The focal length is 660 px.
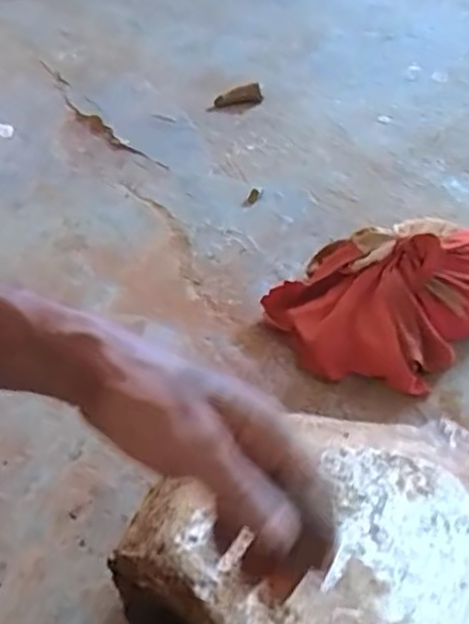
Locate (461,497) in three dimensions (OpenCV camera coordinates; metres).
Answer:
(0.154, 0.124, 0.474)

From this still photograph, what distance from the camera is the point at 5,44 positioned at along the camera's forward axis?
49.04 inches

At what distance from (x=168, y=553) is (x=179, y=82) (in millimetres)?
938

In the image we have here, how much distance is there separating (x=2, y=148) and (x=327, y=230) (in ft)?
1.72

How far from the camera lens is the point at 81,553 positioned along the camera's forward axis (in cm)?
53.8

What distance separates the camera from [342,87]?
1185 millimetres

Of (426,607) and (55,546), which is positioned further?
(55,546)

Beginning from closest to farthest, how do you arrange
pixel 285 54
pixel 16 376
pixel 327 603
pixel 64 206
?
1. pixel 16 376
2. pixel 327 603
3. pixel 64 206
4. pixel 285 54

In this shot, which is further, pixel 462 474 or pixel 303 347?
pixel 303 347

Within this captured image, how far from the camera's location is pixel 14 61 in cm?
121.0

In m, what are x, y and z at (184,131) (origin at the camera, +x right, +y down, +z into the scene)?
(-0.081, -0.294, 1.032)

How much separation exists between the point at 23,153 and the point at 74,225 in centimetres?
22.3

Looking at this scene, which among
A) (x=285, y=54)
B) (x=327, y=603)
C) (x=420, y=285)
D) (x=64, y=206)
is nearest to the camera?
(x=327, y=603)

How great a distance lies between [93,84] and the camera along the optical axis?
1.12 metres

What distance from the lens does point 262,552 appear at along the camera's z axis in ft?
1.15

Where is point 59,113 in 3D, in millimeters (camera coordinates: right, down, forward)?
(-298, -338, 1072)

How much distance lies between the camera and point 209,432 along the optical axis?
0.31 m

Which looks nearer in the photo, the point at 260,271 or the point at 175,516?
the point at 175,516

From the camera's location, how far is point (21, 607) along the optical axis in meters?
0.51

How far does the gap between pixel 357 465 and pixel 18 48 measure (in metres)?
1.12

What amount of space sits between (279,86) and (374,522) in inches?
35.33

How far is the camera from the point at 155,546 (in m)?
0.41

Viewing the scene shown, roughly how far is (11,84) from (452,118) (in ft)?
2.54
